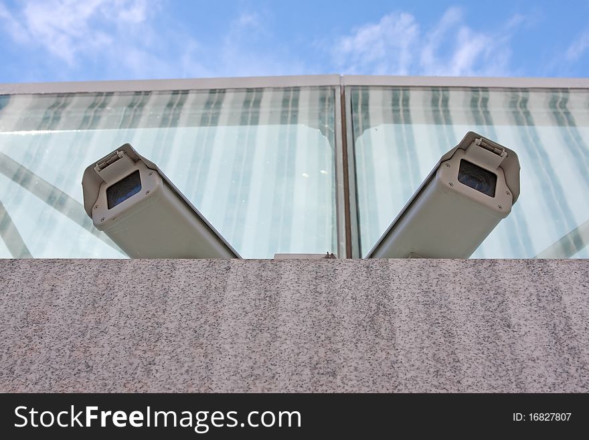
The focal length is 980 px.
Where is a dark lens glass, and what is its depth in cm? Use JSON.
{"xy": [123, 189], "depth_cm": 177.2}
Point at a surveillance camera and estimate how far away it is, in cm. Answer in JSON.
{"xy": [147, 210], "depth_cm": 172.6}
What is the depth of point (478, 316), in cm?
159.4
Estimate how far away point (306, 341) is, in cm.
155.9
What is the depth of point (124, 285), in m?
1.681
